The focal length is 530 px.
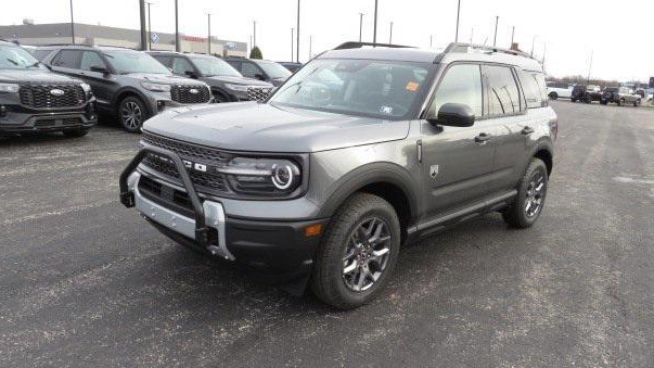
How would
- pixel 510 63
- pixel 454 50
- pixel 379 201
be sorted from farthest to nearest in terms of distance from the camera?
1. pixel 510 63
2. pixel 454 50
3. pixel 379 201

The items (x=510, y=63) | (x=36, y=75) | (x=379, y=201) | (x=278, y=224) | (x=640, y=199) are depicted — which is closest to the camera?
(x=278, y=224)

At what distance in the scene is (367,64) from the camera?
4.48 m

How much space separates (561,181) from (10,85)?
890 centimetres

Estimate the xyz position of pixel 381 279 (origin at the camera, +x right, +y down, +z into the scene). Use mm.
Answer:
(384, 676, 3734)

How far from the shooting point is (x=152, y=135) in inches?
145

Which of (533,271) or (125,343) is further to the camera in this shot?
(533,271)

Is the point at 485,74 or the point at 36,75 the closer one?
the point at 485,74

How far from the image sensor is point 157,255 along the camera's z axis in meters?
4.38

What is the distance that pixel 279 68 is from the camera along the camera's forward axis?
16889 mm

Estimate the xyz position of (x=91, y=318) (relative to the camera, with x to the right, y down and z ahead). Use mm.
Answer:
(-1479, 845, 3333)

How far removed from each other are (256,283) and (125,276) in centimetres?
99

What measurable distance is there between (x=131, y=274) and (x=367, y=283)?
179 cm

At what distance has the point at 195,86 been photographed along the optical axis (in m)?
11.2

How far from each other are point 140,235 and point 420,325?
107 inches

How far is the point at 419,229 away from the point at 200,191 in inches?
65.4

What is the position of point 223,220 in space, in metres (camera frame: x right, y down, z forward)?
(-0.59, 0.21, 3.04)

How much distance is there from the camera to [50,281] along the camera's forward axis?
12.5ft

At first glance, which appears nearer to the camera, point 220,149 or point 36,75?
point 220,149

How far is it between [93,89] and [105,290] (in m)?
8.86

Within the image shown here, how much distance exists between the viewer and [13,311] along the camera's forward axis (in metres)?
3.37

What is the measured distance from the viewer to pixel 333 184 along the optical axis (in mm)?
3162

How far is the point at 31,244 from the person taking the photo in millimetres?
4488
